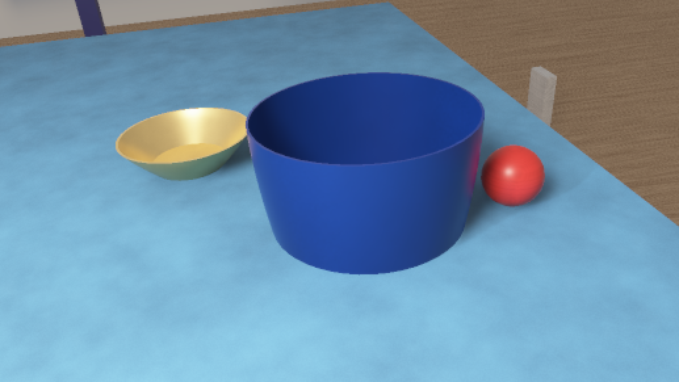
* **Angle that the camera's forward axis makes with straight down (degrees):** 60°
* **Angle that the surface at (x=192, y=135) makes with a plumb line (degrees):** 44°
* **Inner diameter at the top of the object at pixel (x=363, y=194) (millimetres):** 149 millimetres
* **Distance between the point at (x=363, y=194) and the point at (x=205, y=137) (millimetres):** 257 millimetres
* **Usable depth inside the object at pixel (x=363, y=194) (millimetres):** 76 millimetres
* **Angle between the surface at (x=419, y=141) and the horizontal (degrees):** 83°
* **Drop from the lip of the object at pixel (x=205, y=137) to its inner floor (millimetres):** 25 millimetres
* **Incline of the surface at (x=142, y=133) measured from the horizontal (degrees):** 51°
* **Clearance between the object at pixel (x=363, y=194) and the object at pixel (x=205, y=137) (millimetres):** 50 millimetres
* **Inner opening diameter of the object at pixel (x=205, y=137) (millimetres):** 109 millimetres
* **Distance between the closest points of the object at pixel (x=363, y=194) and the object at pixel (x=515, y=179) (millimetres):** 9 millimetres
